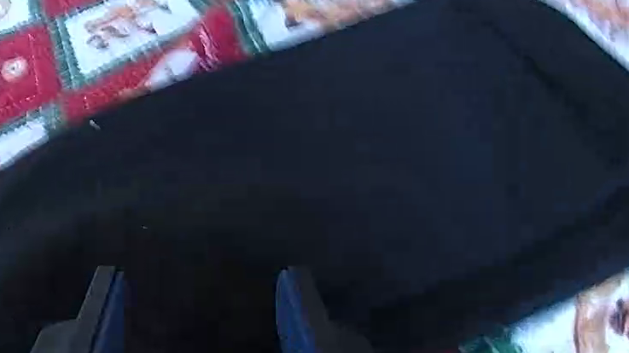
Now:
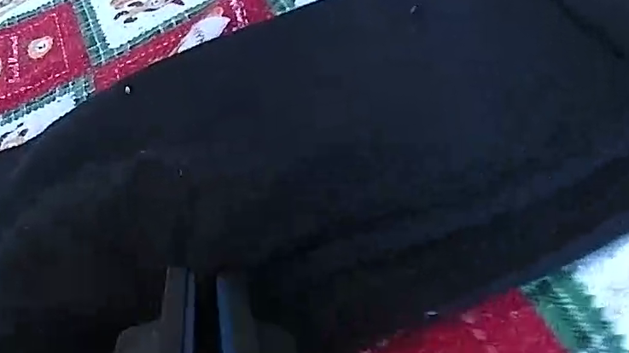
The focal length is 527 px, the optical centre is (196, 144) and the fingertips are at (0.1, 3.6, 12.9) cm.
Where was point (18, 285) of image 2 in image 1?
out of view
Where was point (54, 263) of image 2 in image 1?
[21, 294]
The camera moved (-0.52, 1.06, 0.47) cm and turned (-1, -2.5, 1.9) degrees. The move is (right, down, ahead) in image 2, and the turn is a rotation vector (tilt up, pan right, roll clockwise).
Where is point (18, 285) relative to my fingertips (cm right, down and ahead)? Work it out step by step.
Same point in image 1: out of view, so can't triangulate
Depth ≈ 15.7 cm
Right of the camera ≈ -5.7 cm
Down from the camera ≈ 4.5 cm
Offset = (right, down, depth) - fingertips = (-5.7, 4.5, 15.7) - (0.1, 3.6, 12.9) = (-5.8, 0.9, 2.8) cm
Between the fingers? no
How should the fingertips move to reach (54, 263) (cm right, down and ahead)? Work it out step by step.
Same point in image 1: (21, 294)
Lens distortion: too large to triangulate
Depth ≈ 15.5 cm
Right of the camera ≈ -4.4 cm
Down from the camera ≈ 3.7 cm
Offset = (right, down, depth) - fingertips = (-4.4, 3.7, 15.5) - (0.1, 3.6, 12.9) = (-4.5, 0.1, 2.6) cm
Between the fingers? no
